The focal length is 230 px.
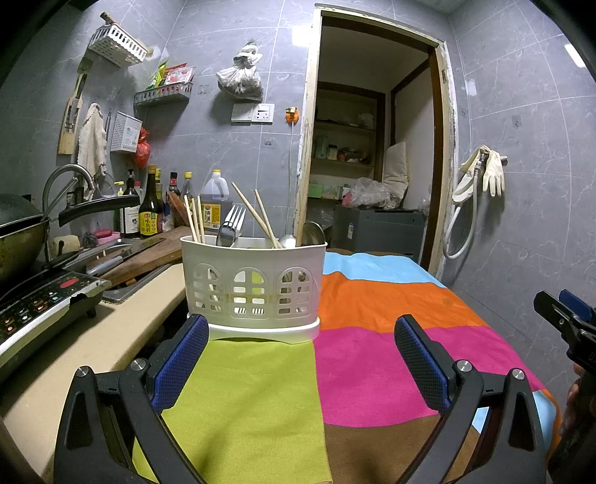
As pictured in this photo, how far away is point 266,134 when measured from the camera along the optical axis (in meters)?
0.821

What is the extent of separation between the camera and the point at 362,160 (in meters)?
2.086

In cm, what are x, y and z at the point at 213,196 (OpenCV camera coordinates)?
(-32.1, -20.7, 79.4)

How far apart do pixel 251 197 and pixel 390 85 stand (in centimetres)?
200.8

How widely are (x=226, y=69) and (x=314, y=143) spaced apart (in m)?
1.472

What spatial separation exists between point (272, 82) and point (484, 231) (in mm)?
1136

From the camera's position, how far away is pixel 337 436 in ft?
0.474

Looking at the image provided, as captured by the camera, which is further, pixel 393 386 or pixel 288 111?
pixel 288 111

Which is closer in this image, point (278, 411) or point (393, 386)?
point (278, 411)

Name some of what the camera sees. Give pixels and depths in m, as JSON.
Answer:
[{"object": "colour-block cloth", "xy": [373, 309], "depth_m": 0.380}, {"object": "beige kitchen counter", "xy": [123, 320], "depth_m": 0.248}, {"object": "silver metal fork", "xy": [235, 220], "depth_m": 0.319}, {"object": "metal spoon", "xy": [288, 241], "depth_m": 0.318}]

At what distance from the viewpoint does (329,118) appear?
1984 mm

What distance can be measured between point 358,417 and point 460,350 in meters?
0.201

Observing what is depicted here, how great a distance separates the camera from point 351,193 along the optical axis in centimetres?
140.9

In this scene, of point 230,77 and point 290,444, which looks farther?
point 230,77

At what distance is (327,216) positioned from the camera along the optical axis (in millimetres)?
2132

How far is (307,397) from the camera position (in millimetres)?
189

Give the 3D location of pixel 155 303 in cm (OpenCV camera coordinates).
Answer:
(-23.4, 8.6, 31.4)

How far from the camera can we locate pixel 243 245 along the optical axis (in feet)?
1.047
